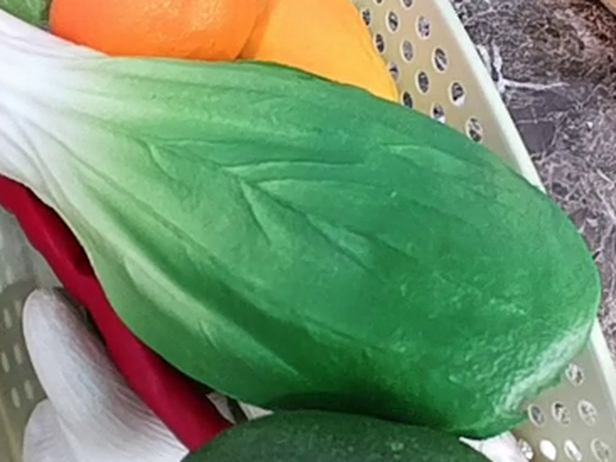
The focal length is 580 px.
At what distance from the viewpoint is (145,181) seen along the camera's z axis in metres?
0.13

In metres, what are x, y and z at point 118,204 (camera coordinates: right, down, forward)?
(-0.046, -0.007, 0.135)

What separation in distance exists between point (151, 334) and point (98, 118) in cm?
5.6

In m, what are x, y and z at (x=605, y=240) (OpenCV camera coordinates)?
(0.154, 0.003, 0.274)

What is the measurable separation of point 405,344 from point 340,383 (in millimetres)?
17

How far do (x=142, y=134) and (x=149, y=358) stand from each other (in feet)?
0.25

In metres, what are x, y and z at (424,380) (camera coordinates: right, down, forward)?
(0.024, 0.031, 0.117)

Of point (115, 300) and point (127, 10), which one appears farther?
point (127, 10)

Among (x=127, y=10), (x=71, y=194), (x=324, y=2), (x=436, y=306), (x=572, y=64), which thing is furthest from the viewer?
(x=572, y=64)

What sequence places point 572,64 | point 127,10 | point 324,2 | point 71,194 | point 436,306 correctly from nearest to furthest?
point 436,306 → point 71,194 → point 127,10 → point 324,2 → point 572,64

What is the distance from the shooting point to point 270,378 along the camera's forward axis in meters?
0.13

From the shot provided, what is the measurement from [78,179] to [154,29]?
58 millimetres

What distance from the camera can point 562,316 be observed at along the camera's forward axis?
4.47 inches

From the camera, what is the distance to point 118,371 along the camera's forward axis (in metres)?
0.18

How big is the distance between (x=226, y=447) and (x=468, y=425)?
5.4 centimetres

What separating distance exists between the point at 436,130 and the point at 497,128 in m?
0.05

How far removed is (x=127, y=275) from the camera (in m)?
0.14

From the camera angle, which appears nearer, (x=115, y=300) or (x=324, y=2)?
(x=115, y=300)

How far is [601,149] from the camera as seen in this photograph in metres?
0.29

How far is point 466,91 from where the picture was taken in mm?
190

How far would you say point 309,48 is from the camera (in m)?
0.21

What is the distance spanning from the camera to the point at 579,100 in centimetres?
29.9

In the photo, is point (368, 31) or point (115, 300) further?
point (368, 31)
